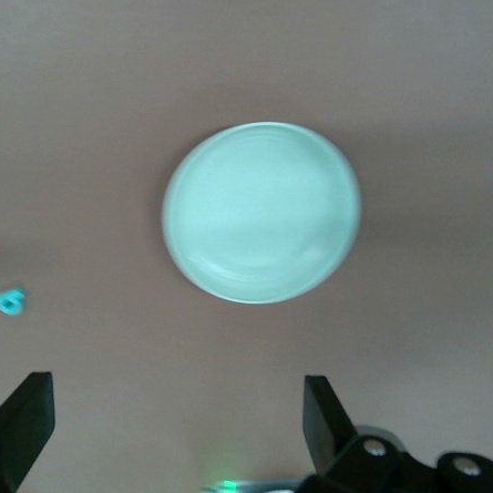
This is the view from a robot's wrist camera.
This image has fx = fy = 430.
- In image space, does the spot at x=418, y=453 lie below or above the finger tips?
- below
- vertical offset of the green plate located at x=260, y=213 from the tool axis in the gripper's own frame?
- up 4.2cm
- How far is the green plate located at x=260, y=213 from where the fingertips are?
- about 31.4cm
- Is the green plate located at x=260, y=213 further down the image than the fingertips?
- no
